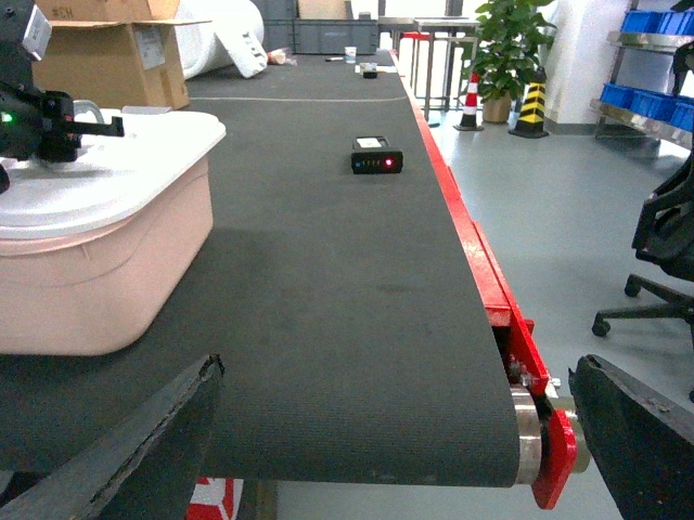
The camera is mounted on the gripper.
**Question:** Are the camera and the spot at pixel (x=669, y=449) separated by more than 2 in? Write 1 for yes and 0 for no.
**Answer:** 1

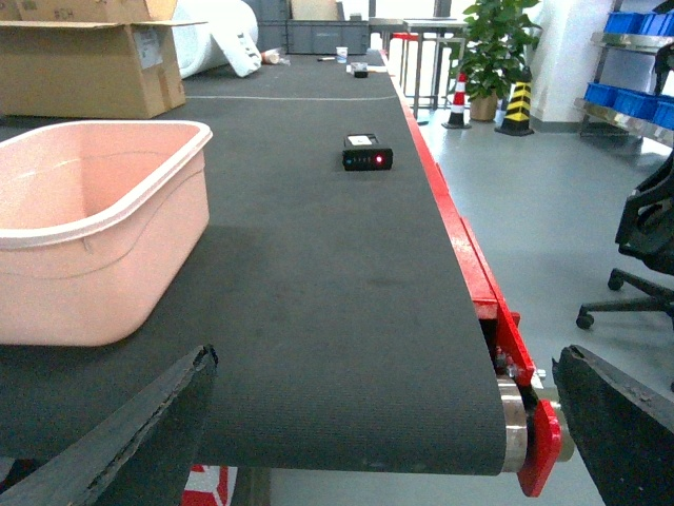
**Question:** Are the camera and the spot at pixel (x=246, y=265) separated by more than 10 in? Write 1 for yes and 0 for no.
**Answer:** 1

